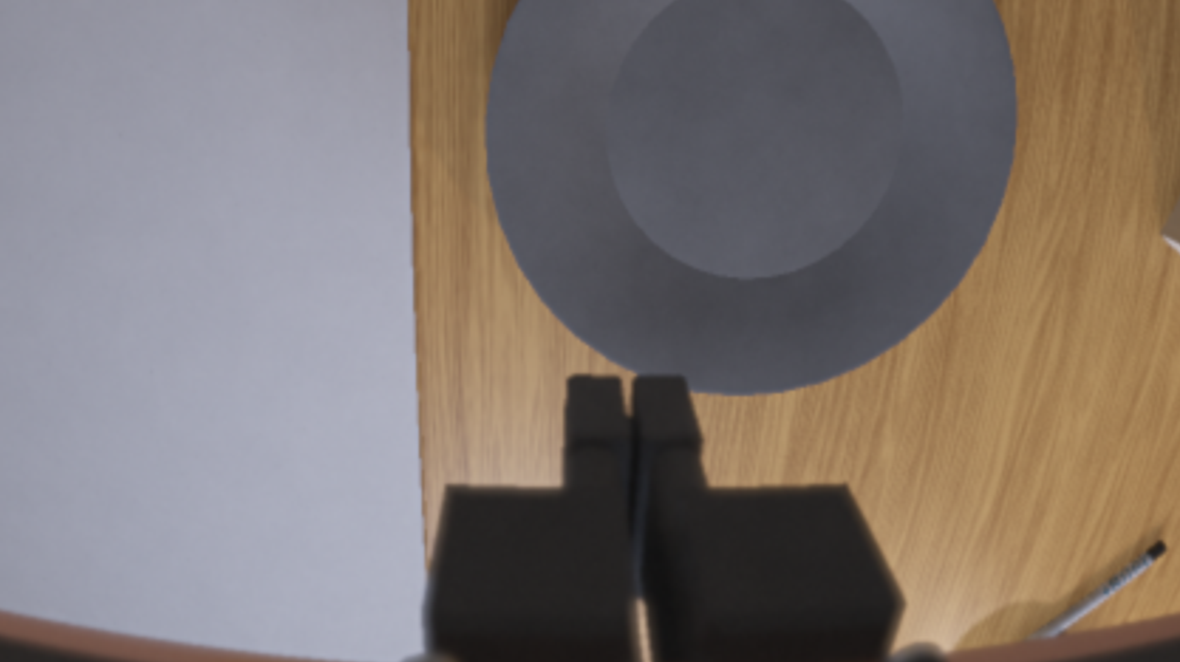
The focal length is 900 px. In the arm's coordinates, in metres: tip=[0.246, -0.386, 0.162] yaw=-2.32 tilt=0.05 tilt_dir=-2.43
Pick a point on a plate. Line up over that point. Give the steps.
Plate: at (751, 123)
Where the gripper would land: (539, 104)
Gap right in the picture: about 0.087 m
Gap up in the picture: about -0.007 m
Picture right, in the arm's axes = (cos(yaw), sin(yaw)) = (cos(-2.32), sin(-2.32)) = (-0.681, -0.732)
Picture up, in the arm's axes = (-sin(yaw), cos(yaw)) = (0.732, -0.681)
Move = gap right * picture right + gap up * picture up = 0.087 * (-0.681, -0.732) + (-0.007) * (0.732, -0.681) = (-0.064, -0.059) m
New position = tip + move = (0.246, -0.386) + (-0.064, -0.059) = (0.182, -0.445) m
Distance to move = sqrt((-0.064)^2 + (-0.059)^2) = 0.087 m
Lined up before the move (within 0.02 m)? 0.087 >= 0.02, so no
